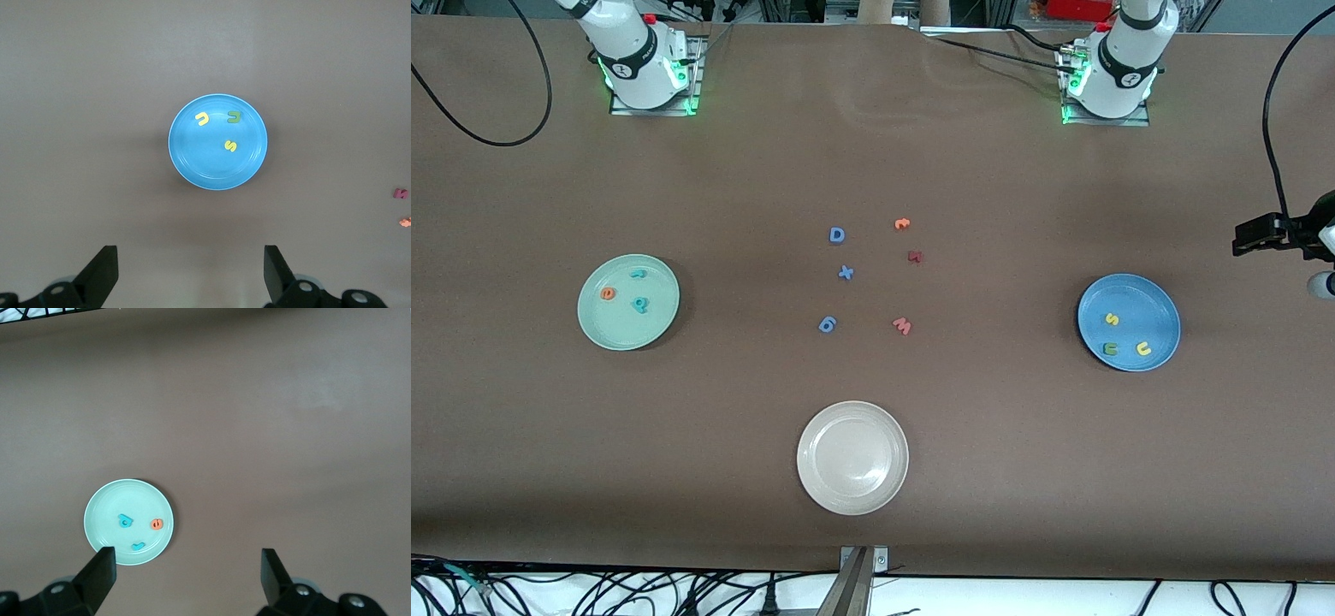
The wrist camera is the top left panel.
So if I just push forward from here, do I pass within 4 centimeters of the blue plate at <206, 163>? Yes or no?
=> Yes.
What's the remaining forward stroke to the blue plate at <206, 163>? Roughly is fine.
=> 14 inches.
